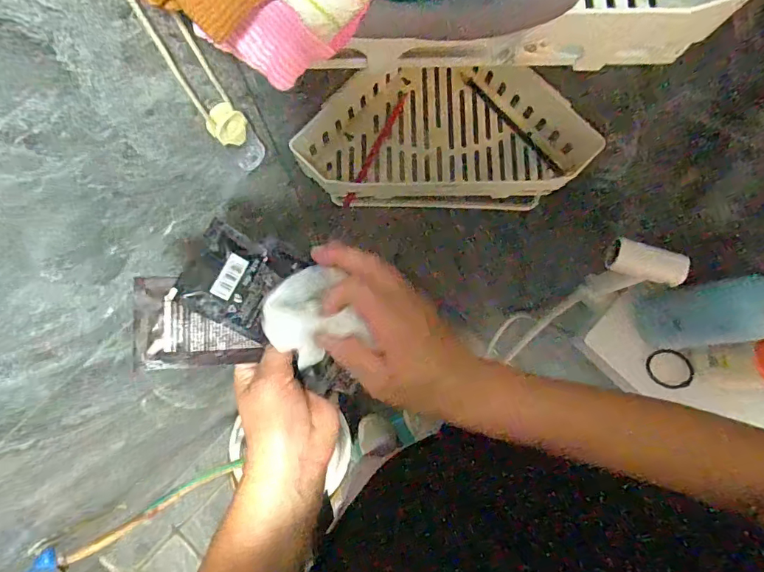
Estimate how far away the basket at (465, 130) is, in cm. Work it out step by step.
Opposite edges: (288, 142), (604, 142)
Real size: about 37.2 cm
Apparent size = 604 - 288 = 316 px
Focal length: about 470 px
Depth = focal length * real size / apparent size = 470 * 37.2 / 316 = 55.3 cm
